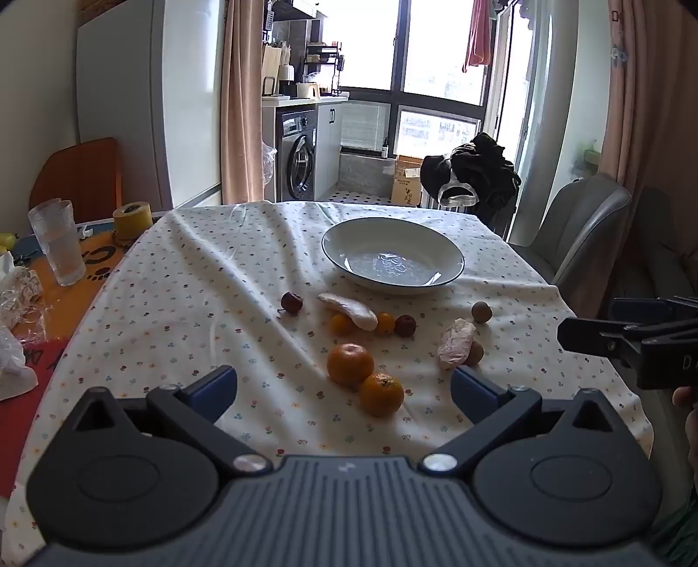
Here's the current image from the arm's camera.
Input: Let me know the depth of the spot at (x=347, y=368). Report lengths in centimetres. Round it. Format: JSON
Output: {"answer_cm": 29}
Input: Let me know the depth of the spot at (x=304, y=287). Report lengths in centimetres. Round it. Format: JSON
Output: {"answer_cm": 42}
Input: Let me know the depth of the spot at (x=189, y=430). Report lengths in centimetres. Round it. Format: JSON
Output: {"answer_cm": 7}
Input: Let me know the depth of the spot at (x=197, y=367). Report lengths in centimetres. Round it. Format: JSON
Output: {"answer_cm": 30}
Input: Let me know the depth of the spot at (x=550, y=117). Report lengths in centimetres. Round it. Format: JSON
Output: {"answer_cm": 105}
